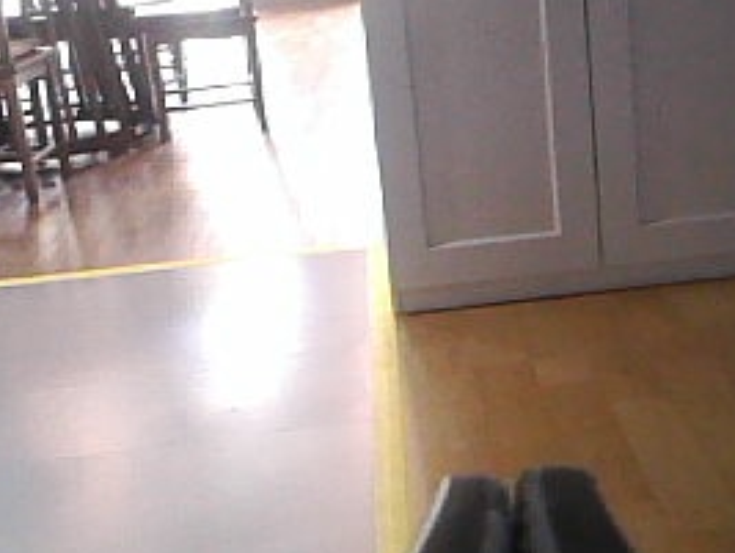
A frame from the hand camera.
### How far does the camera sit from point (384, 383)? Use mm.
~2309 mm

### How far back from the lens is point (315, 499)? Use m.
~1.965 m

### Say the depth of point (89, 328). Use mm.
~2763 mm

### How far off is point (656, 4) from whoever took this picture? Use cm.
~242.8 cm

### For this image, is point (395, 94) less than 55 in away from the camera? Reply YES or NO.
NO

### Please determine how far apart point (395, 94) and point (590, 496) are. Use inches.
~94.2 in

